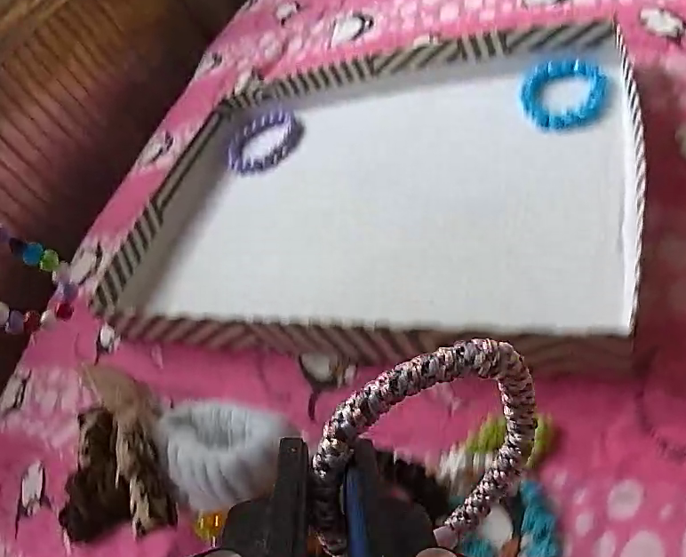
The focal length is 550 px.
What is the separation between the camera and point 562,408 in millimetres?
203

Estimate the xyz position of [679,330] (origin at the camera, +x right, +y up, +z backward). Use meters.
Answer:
(0.141, -0.019, -0.198)

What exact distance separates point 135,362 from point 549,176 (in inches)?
11.02

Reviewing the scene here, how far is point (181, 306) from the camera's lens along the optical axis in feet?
1.16

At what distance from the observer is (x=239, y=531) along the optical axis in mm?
85

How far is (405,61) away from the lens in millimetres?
370

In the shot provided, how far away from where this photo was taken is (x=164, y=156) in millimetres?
499

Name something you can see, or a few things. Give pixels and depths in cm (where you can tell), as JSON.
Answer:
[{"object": "white scrunchie", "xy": [219, 451], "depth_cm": 20.8}, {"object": "braided grey loop bracelet", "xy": [450, 389]}, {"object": "leopard-print scrunchie", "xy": [117, 478]}]

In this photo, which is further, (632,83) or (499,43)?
(499,43)

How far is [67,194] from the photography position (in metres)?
0.61

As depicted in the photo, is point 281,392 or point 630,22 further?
point 630,22

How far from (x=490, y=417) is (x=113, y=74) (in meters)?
0.67

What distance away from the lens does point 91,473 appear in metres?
0.27

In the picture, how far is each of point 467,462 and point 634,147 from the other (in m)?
0.18

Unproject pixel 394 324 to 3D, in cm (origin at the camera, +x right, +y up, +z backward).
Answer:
(2.1, -1.8, -21.8)

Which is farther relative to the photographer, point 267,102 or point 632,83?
point 267,102

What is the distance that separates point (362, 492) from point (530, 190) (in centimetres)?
22.4

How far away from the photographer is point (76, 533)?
0.26 m
